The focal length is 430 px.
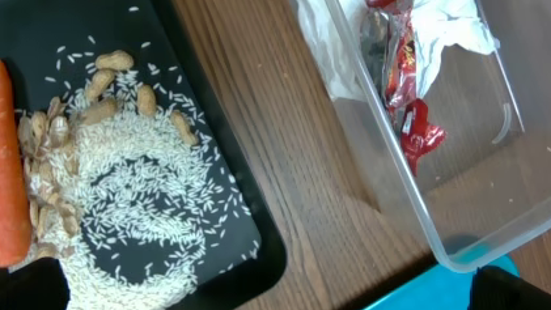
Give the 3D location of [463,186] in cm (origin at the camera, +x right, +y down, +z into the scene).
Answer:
(16.9, 2.8, 38.5)

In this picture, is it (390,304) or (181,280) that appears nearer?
(181,280)

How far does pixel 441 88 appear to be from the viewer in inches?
14.52

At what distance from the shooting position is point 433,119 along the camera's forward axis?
1.214 ft

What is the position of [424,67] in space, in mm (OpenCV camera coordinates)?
(113, -67, 320)

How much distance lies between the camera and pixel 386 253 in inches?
14.64

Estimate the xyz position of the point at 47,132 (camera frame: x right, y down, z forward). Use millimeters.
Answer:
(-155, -15, 286)

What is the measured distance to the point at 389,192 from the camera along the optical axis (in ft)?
1.09

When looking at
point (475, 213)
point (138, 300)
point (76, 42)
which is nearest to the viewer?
point (76, 42)

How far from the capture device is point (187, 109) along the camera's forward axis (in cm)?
31.5

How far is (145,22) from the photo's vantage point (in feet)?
0.99

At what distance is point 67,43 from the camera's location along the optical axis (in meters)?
0.29

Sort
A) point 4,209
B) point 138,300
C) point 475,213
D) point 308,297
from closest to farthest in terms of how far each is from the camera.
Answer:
point 4,209 → point 138,300 → point 308,297 → point 475,213

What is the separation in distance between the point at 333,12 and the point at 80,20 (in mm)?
176

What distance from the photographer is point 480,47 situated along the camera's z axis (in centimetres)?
34.5

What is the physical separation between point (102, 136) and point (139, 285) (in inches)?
4.47

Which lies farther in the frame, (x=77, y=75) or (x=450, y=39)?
(x=450, y=39)

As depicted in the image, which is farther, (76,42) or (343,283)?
(343,283)

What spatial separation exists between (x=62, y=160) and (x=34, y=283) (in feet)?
0.75

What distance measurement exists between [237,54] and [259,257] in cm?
15.8

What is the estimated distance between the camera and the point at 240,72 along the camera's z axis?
32.3 cm

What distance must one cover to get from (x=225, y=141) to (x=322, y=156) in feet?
0.27

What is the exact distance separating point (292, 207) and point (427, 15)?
0.18 metres
